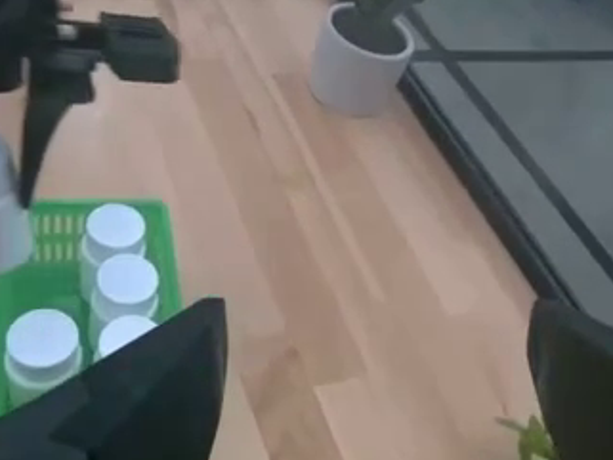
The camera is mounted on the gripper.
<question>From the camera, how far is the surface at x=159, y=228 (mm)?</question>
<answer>434 mm</answer>
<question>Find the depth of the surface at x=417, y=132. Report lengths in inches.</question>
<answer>26.3 in</answer>
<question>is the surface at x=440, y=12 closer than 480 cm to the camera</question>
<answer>Yes</answer>
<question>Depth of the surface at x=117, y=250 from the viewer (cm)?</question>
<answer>38.4 cm</answer>
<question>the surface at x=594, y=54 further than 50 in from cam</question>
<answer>Yes</answer>
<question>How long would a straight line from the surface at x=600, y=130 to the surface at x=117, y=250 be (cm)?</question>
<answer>264.8 cm</answer>
